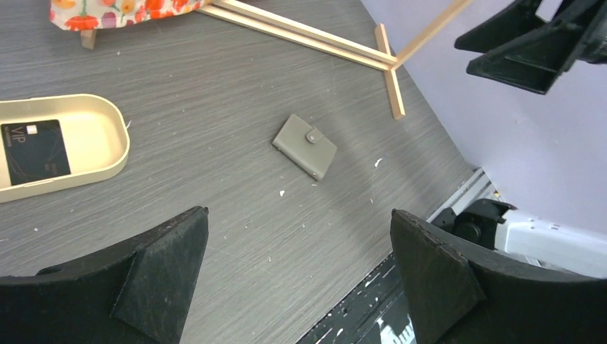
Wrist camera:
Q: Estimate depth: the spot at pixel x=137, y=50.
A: The depth is 468 mm.
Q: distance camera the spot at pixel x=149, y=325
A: Depth: 91 mm.
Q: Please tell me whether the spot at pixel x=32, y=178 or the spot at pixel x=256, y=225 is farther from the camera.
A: It would be the spot at pixel x=256, y=225.
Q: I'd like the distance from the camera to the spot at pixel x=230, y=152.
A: 481 mm.
